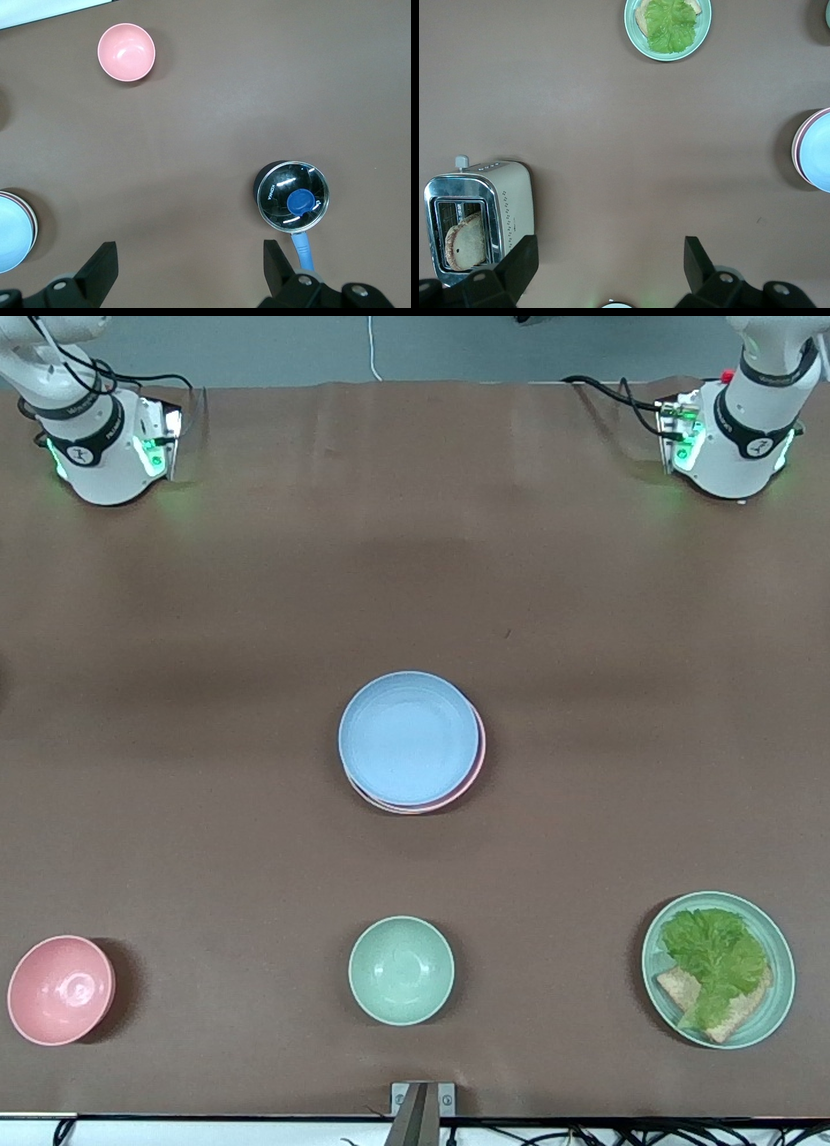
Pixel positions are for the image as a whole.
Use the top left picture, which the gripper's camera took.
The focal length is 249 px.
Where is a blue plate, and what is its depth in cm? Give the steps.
Location: (10, 233)
Endpoints: (16, 202), (16, 265)
Size in pixels = 265 - 202 = 63 px
Physical size ≈ 15.8 cm
Depth = focal length * physical size / size in pixels = 249 * 15.8 / 63 = 62.4 cm
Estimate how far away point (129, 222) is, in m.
0.673
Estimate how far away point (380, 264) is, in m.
0.688
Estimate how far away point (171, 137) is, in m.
0.657
